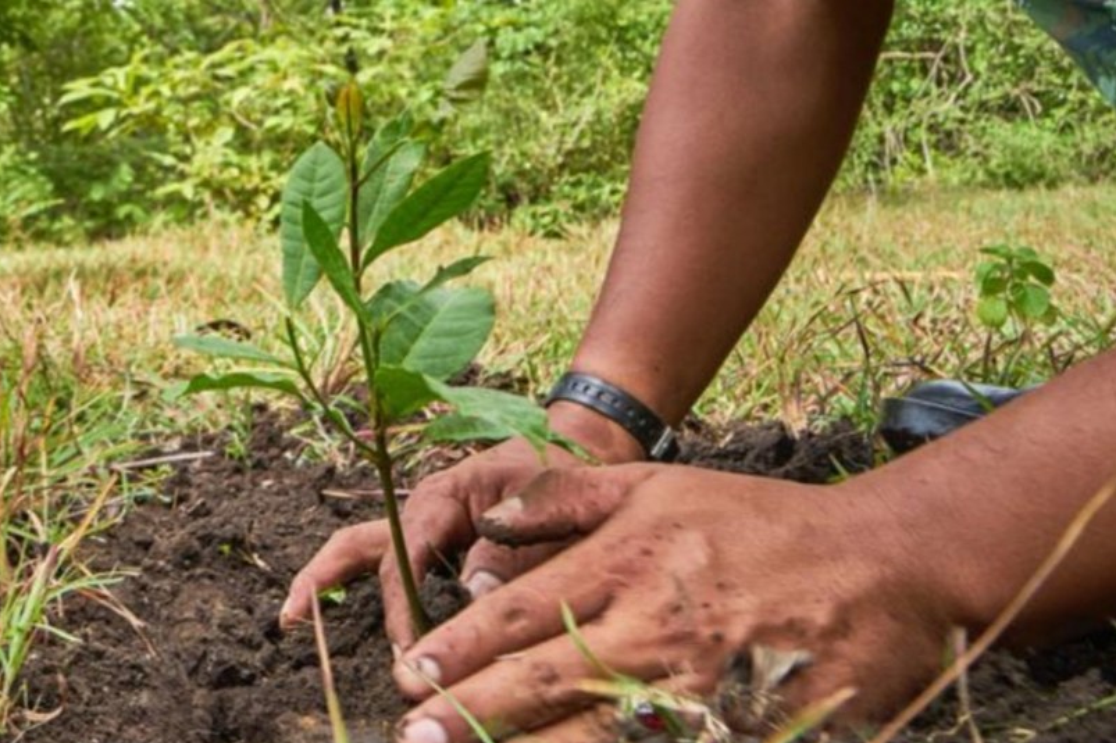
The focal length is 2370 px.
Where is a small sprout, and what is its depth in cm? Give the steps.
Position in the image: (1015, 286)
Endpoints: (983, 249), (1047, 325)
Size in the image = √((1047 − 983)² + (325 − 249)²) = 99 px
Physical size ≈ 5.7 cm
Distance from the camera = focal length × physical size ÷ size in the image = 2370 × 5.7 ÷ 99 = 136.5 cm
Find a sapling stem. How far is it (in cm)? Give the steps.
Position in the image: (377, 406)
Endpoints: (348, 89), (419, 635)
Size in the image = √((419 − 348)² + (635 − 89)²) = 551 px
Physical size ≈ 20.3 cm
Distance from the camera = focal length × physical size ÷ size in the image = 2370 × 20.3 ÷ 551 = 87.3 cm
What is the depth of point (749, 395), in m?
1.425
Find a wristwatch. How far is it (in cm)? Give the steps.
Position in the image: (619, 413)
Endpoints: (562, 377), (677, 447)
Size in the image = √((677 − 562)² + (447 − 377)²) = 135 px
Physical size ≈ 6.1 cm
Distance from the camera = focal length × physical size ÷ size in the image = 2370 × 6.1 ÷ 135 = 107.1 cm
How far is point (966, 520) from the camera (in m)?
0.837
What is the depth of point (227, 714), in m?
0.937
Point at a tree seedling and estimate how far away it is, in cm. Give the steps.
Position in the image: (394, 314)
Endpoints: (343, 89), (423, 631)
Size in the image = √((423 − 343)² + (631 − 89)²) = 548 px
Physical size ≈ 20.0 cm
Distance from the camera = focal length × physical size ÷ size in the image = 2370 × 20.0 ÷ 548 = 86.5 cm
